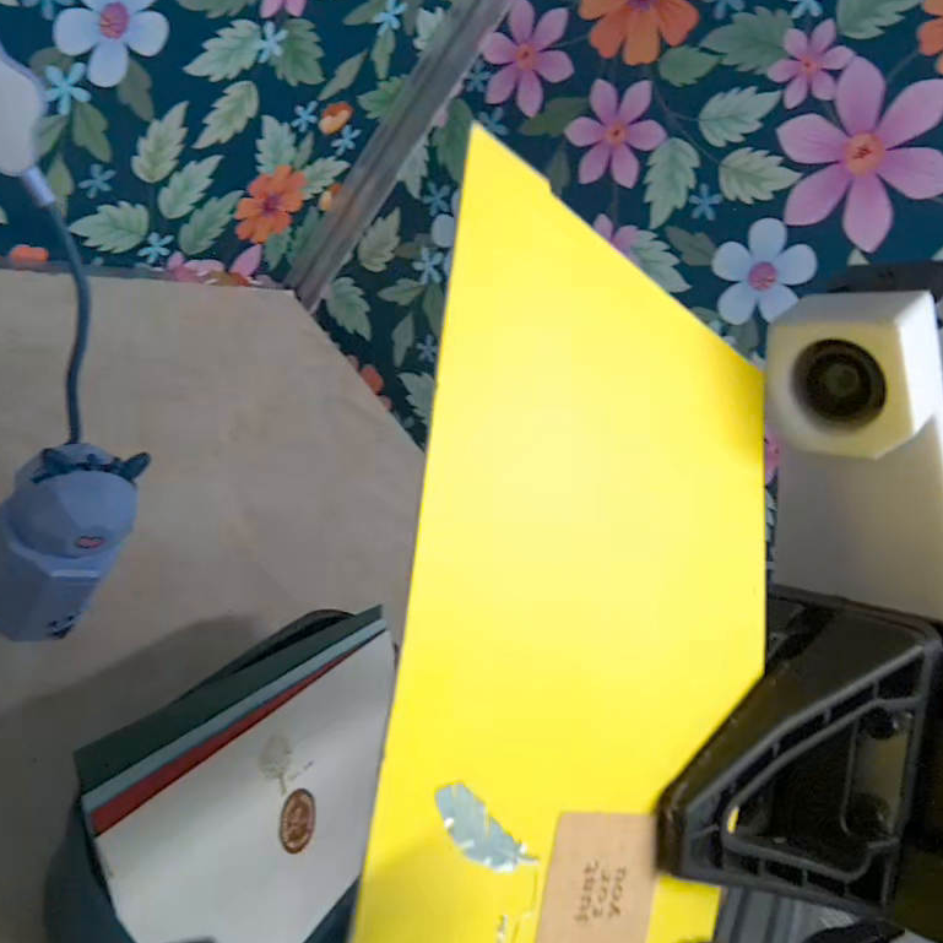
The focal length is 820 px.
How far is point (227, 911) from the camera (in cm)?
36.2
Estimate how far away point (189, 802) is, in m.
0.350
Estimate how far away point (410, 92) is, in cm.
85.3
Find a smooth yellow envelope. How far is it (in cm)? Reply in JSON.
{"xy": [586, 565], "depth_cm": 14.8}
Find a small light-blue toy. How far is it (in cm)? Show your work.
Position in the image: (64, 520)
Edge pixels: (6, 634), (98, 450)
Span in pixels = √((98 - 6)² + (634 - 450)²) = 206 px
Real span ≈ 10.5 cm
Depth = focal length × real span / span in pixels = 820 × 10.5 / 206 = 41.8 cm
